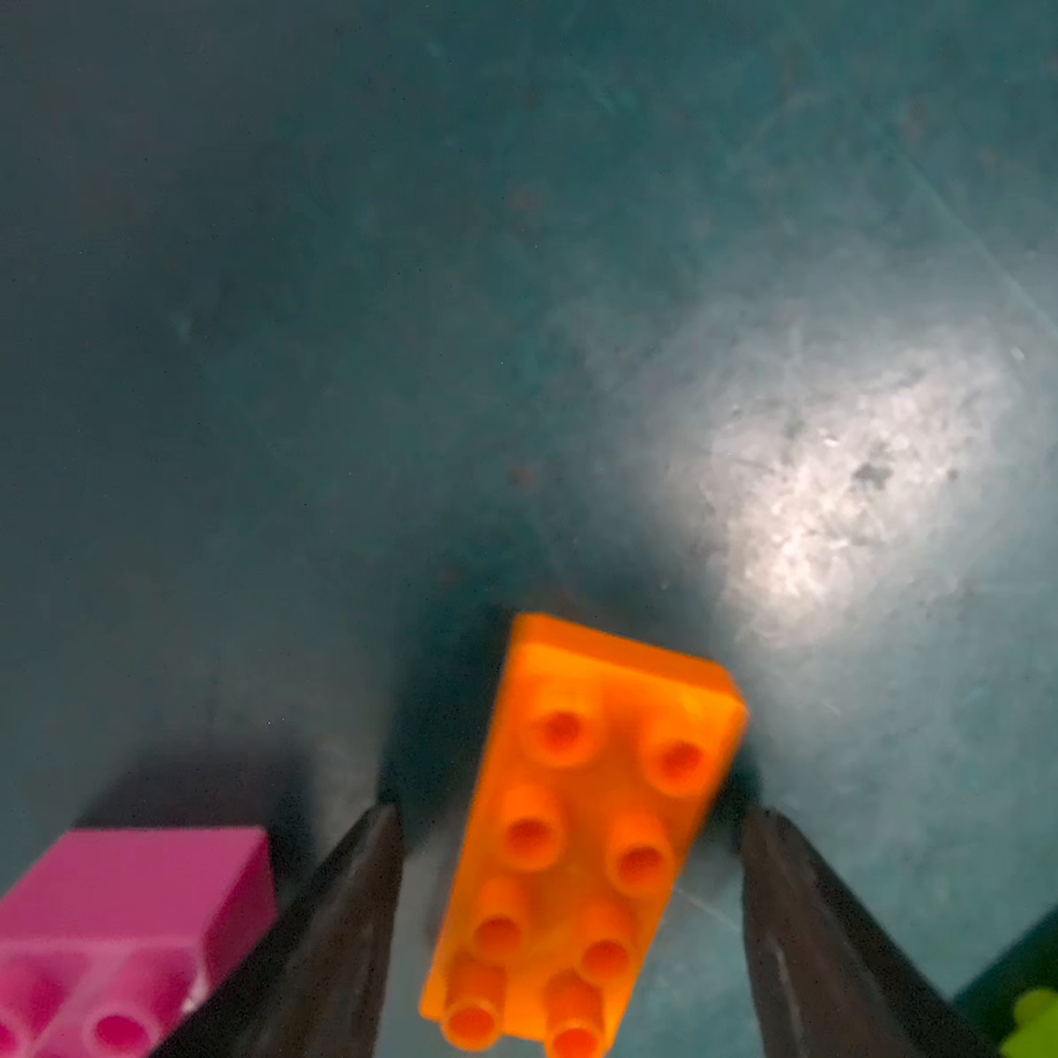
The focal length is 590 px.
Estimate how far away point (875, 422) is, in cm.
7.8
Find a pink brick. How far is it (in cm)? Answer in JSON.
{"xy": [137, 912], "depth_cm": 7.4}
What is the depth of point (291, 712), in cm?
8.5
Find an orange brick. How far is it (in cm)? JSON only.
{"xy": [618, 721], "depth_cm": 7.5}
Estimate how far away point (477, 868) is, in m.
0.079
